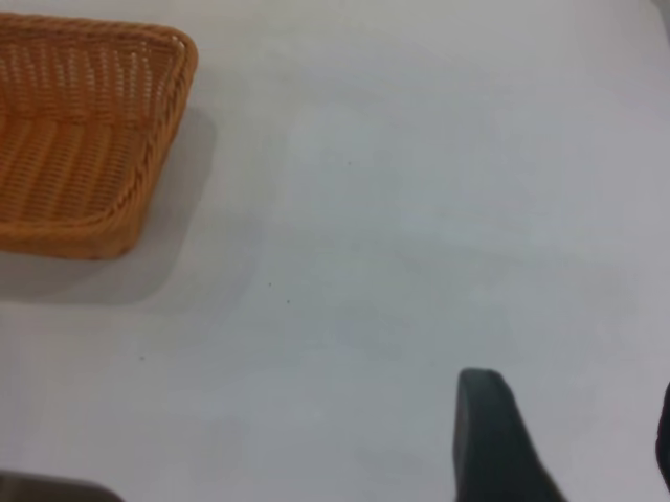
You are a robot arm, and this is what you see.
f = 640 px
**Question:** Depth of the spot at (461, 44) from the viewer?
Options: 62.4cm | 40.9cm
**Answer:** 62.4cm

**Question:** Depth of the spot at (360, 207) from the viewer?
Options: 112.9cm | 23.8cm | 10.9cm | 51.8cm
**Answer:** 51.8cm

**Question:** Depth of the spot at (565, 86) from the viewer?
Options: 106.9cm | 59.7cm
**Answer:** 59.7cm

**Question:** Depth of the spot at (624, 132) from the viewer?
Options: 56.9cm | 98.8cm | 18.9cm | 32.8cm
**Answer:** 56.9cm

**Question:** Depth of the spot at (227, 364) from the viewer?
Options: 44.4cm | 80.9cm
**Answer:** 44.4cm

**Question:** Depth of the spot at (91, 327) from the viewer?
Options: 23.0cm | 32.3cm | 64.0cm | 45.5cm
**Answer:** 45.5cm

